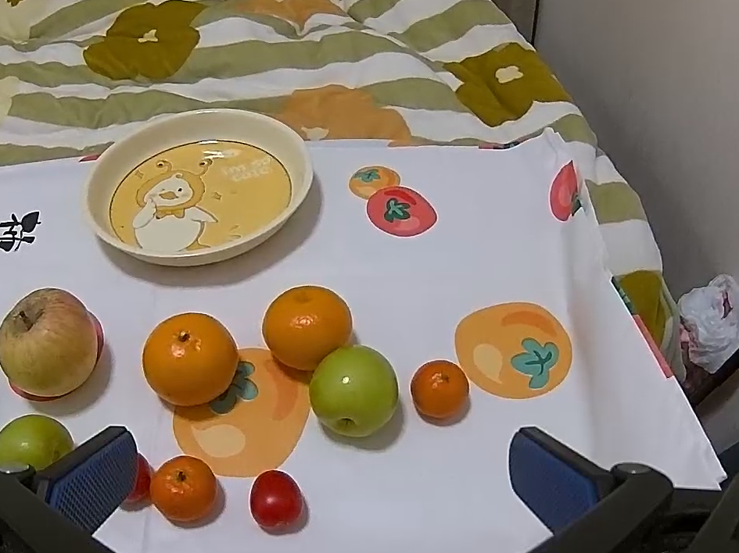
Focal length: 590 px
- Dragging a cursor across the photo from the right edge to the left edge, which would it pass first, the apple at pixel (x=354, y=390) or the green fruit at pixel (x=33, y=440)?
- The apple.
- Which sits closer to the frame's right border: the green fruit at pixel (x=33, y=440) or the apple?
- The apple.
